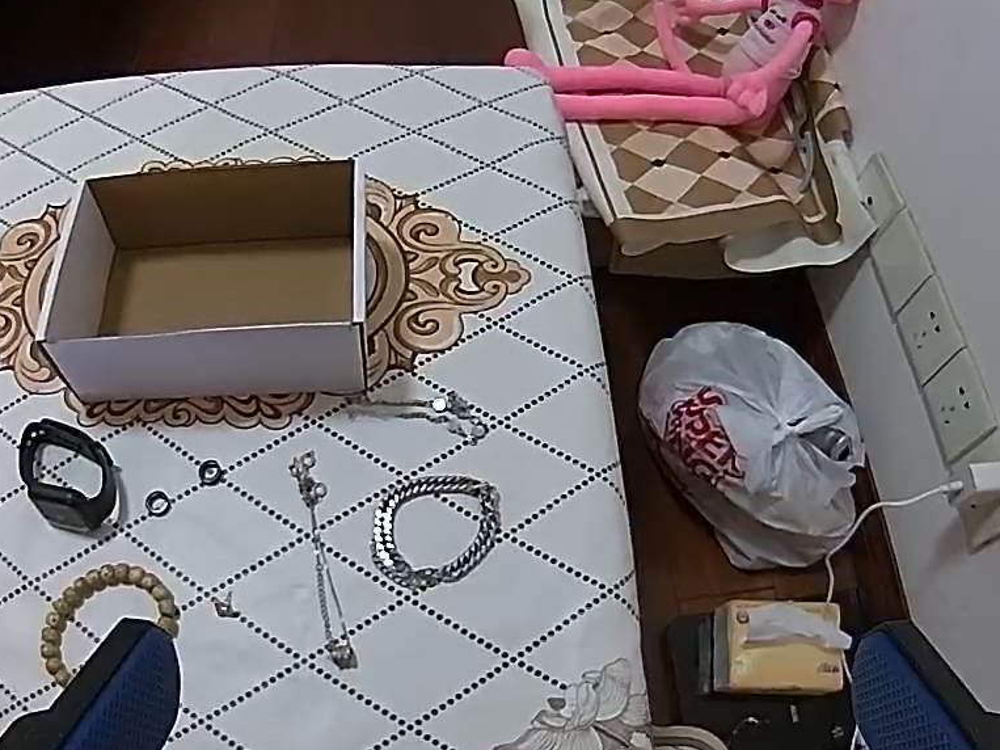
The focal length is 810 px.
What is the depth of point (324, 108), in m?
0.575
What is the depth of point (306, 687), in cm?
37.9
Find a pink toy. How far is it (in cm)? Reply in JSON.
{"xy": [776, 78], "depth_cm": 81.3}
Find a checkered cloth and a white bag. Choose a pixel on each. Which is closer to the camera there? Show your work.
Checkered cloth: at (691, 160), depth ≈ 90.1 cm
White bag: at (750, 442), depth ≈ 77.4 cm
Comparison: 77.4 < 90.1
Closer: white bag
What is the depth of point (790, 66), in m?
0.813
